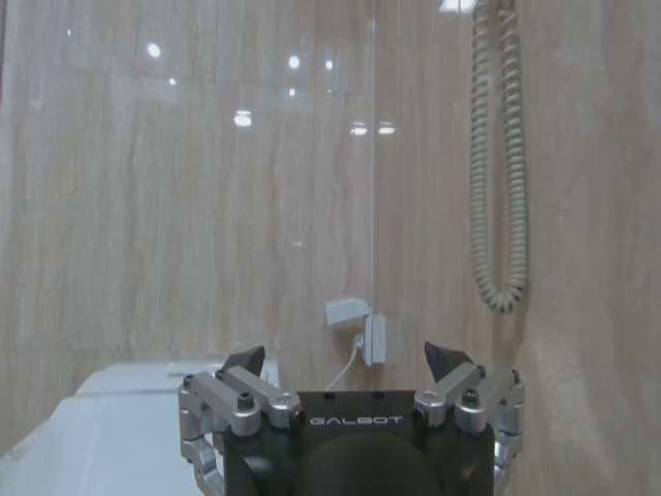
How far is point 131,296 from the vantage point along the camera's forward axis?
0.923m

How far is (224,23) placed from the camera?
3.394 feet

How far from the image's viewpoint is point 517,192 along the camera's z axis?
0.991 feet

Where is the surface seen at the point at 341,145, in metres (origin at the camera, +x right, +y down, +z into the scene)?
(0.024, -0.255, 1.045)

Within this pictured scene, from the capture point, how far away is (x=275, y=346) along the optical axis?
0.960m

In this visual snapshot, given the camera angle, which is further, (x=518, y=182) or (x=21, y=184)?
(x=21, y=184)

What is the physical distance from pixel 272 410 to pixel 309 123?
3.223 ft

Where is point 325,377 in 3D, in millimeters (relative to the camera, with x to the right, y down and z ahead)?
(-23, 266, 969)

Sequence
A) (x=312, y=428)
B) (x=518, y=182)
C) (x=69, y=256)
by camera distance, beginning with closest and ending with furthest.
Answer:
(x=312, y=428), (x=518, y=182), (x=69, y=256)

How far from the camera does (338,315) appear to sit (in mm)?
866

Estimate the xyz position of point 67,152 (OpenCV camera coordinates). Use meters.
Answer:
(-0.748, -0.215, 0.936)

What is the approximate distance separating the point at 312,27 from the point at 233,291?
672 millimetres

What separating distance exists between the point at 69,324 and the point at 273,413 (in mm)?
1040

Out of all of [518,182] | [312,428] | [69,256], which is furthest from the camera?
[69,256]

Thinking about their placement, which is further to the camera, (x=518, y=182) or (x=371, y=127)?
(x=371, y=127)

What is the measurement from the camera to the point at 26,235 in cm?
90.2

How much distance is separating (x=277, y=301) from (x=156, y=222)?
0.381m

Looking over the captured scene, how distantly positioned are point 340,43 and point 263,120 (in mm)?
315

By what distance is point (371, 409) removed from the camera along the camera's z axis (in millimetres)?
130

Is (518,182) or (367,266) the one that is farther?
(367,266)

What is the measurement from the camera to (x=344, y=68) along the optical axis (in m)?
1.073

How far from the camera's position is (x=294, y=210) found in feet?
3.300

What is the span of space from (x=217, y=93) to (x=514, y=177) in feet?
3.045
